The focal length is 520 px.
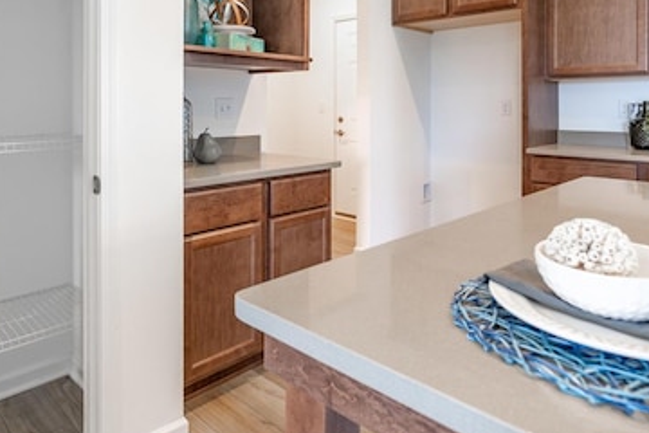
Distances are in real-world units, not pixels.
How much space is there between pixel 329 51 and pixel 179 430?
3966 millimetres

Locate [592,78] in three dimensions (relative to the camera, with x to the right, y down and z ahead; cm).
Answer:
(173, -91, 338)

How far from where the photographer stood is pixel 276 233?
228cm

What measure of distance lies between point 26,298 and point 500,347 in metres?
2.09

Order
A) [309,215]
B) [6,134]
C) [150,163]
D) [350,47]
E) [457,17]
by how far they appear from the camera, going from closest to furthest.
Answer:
[150,163] < [6,134] < [309,215] < [457,17] < [350,47]

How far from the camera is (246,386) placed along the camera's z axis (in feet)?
7.38

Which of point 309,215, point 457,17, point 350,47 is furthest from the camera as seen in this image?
point 350,47

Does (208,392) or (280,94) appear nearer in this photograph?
(208,392)

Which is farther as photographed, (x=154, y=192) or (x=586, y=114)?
(x=586, y=114)

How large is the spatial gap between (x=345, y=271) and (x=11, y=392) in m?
1.91

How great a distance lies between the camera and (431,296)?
790 millimetres

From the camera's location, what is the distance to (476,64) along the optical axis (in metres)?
3.93

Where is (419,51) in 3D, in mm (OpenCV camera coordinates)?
(752, -1337, 4053)

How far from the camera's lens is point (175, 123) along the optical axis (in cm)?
169

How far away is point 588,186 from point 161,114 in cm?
144

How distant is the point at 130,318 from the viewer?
1.67m

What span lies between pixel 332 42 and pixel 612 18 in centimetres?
257

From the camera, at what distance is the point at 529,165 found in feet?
10.8

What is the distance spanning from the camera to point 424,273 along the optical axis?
89 cm

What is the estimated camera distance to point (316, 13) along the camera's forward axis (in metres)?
4.97

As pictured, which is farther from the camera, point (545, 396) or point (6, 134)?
point (6, 134)

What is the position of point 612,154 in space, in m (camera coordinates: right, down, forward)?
(1.64, -0.38, 3.05)

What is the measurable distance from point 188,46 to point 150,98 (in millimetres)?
486
